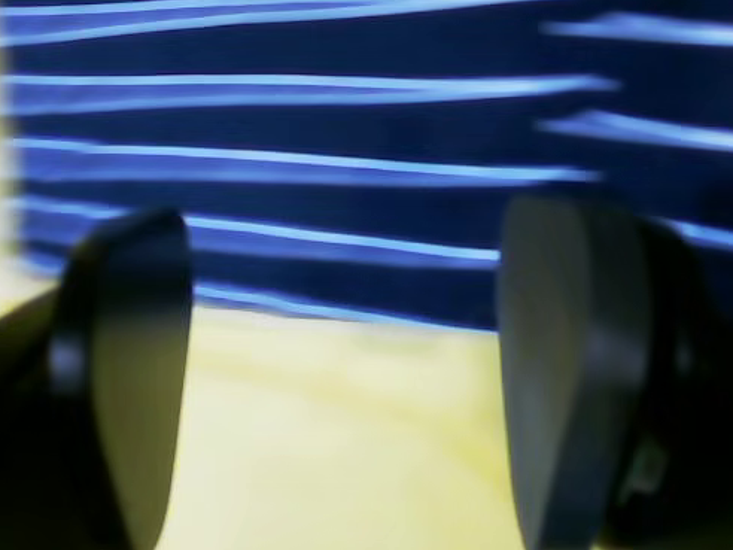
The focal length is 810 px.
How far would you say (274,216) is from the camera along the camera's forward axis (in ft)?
0.915

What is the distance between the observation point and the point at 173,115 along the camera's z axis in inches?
11.12

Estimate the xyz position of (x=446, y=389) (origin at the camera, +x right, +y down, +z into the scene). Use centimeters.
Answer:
(2.7, 3.9, 27.5)

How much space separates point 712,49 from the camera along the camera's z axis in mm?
206

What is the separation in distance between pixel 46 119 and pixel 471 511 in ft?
0.706

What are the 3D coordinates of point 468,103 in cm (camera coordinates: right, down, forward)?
(3.0, -5.0, 23.7)

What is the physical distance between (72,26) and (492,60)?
0.155 meters

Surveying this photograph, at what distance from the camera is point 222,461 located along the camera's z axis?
1.089 feet

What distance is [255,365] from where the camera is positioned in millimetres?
309

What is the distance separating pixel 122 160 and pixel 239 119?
0.055 metres

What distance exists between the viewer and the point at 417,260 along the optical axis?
0.262 metres

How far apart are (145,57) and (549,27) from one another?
0.139 metres

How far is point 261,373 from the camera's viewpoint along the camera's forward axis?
30.8cm

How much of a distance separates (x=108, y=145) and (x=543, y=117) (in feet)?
0.529

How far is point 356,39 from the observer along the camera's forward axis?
0.245 metres

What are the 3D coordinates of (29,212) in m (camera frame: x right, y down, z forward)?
(-0.137, -0.025, 0.329)

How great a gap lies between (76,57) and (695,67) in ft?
0.684

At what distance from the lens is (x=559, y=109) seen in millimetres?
227
